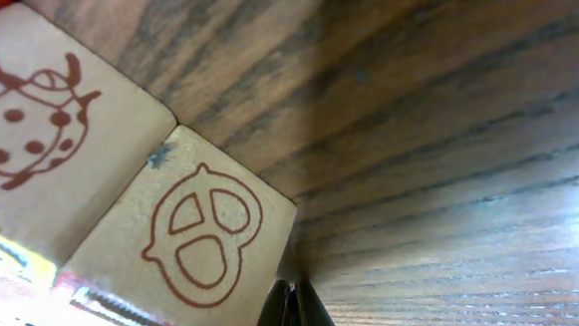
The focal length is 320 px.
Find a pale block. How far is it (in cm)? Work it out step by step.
Location: (180, 249)
Endpoints: (151, 315), (230, 158)
Span in the image = sqrt((230 - 151)**2 + (315 - 158)**2) = 176 px
Real span ~ 2.9 cm
Distance from the camera = focal length * real span / span in the image = 320 * 2.9 / 176 = 5.3 cm
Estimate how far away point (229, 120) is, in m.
0.057
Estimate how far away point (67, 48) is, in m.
0.051
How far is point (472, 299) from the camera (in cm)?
7.5
